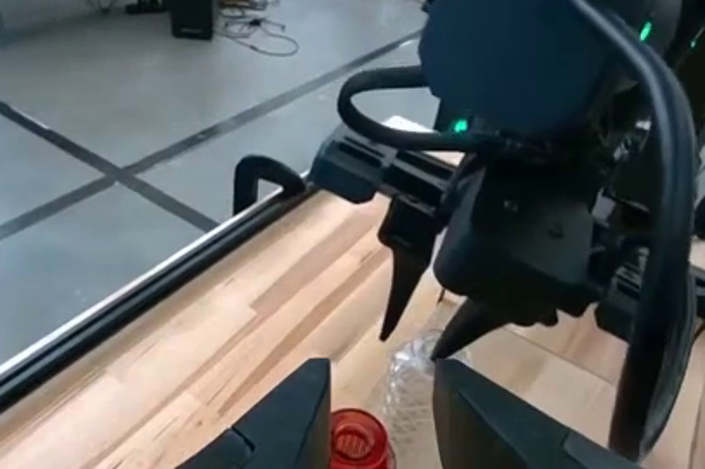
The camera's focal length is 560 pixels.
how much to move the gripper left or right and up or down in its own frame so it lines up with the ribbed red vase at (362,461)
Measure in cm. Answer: right: 0.1 / down: 11.9
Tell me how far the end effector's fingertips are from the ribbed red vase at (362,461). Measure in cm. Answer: 17.8
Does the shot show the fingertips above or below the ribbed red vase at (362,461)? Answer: above
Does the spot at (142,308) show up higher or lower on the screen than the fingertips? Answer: higher
